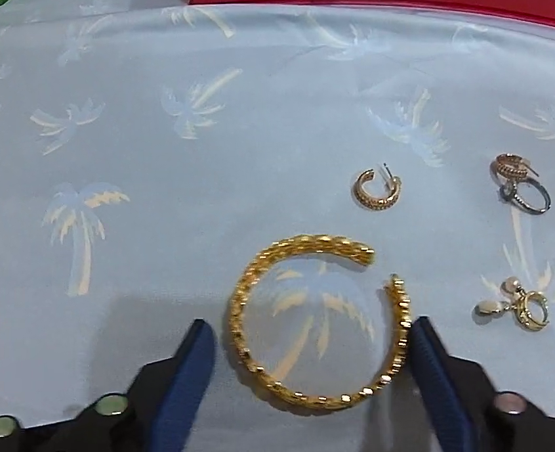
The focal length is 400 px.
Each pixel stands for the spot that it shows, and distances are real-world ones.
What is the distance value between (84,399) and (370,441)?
3.63 inches

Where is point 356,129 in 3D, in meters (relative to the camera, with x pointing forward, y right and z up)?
(0.177, 0.035, 0.043)

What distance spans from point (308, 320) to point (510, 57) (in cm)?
20.6

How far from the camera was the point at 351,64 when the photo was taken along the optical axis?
0.205 metres

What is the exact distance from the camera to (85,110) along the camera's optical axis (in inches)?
7.82

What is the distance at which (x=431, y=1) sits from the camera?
25.5cm

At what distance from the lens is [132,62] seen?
0.220m

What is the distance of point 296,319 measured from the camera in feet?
0.423

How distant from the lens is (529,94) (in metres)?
0.190

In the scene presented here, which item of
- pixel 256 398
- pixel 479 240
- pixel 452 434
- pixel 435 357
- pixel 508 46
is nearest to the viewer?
pixel 452 434

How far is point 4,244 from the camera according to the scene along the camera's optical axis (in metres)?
0.152

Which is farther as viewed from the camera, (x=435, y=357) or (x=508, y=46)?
(x=508, y=46)

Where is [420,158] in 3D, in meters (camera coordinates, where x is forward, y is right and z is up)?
(0.166, 0.061, 0.029)

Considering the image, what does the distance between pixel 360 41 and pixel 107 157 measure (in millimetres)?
152

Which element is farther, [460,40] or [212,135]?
[460,40]

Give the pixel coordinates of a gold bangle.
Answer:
[318,324]

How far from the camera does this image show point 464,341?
0.392 ft

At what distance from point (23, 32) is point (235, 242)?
0.972 feet
